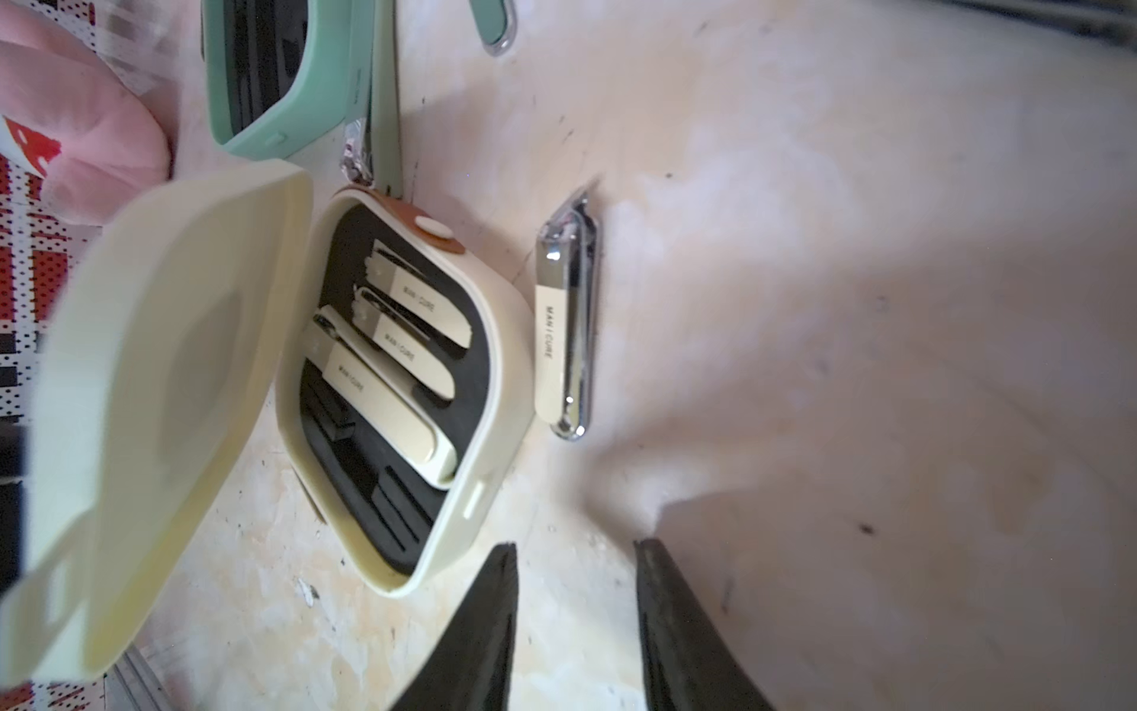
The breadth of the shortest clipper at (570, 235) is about 1.5 centimetres.
